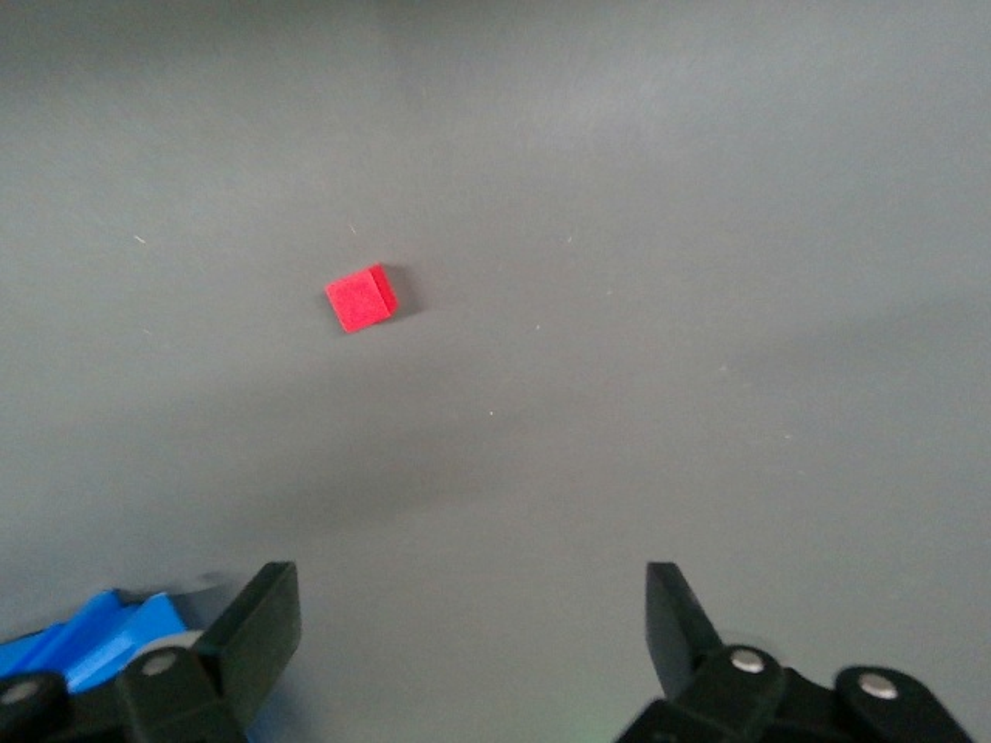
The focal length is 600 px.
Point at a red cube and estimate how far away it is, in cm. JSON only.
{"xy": [363, 301], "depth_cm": 42.1}
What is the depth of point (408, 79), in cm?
40.6
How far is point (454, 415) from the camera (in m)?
0.480
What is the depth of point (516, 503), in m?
0.505
